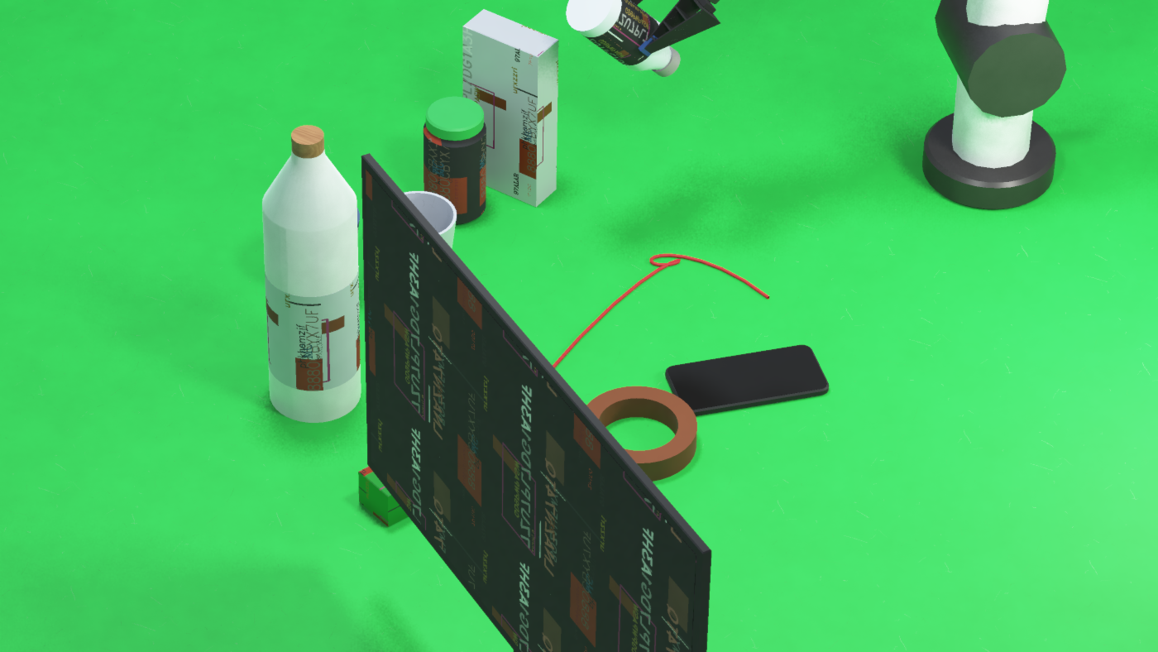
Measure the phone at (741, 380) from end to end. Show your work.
Actual size ≈ 14.9 cm
Edge pixels: (673, 392), (820, 368)
Apparent size = √((820 − 673)² + (392 − 368)²) = 149 px
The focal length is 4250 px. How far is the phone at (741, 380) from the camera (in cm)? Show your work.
Depth = focal length × actual size / apparent size = 4250 × 14.9 / 149 = 425.0 cm
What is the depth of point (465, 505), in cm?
363.4
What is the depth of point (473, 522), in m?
3.63
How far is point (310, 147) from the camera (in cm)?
388.5
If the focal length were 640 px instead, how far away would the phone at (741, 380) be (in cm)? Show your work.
Depth = focal length × actual size / apparent size = 640 × 14.9 / 149 = 64.0 cm
